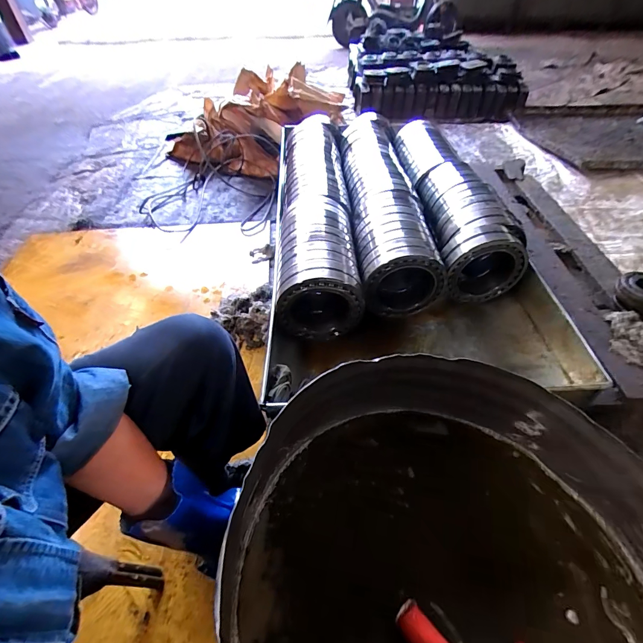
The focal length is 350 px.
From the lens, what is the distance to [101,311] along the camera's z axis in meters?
1.15

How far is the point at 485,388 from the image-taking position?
22.18 inches

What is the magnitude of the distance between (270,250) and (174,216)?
2.061 feet

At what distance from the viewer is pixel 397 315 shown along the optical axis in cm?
90.1

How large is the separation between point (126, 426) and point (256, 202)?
1394 millimetres

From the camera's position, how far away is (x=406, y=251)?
0.78 m

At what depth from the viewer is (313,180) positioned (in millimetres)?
1082

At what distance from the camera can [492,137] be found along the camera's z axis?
2.00m

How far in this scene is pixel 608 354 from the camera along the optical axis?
0.83m

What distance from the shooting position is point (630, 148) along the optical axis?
1983mm

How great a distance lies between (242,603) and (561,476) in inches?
20.34

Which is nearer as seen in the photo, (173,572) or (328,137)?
(173,572)

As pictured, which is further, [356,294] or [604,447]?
[356,294]

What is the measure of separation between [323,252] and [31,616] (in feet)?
2.29

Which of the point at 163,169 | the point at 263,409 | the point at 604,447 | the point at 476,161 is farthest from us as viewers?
the point at 163,169

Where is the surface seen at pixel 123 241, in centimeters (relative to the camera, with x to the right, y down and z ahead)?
(-84.8, -34.3, 148.6)

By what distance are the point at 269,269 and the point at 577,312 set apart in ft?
3.08

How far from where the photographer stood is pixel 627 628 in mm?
426

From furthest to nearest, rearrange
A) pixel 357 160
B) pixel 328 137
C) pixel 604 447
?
pixel 328 137, pixel 357 160, pixel 604 447

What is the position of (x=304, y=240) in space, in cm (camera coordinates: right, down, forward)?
(-4.3, -19.9, 85.7)

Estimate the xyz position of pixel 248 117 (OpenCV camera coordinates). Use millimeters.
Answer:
(-381, -1068, 1816)

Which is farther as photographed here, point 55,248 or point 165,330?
point 55,248

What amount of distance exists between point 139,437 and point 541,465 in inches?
24.10
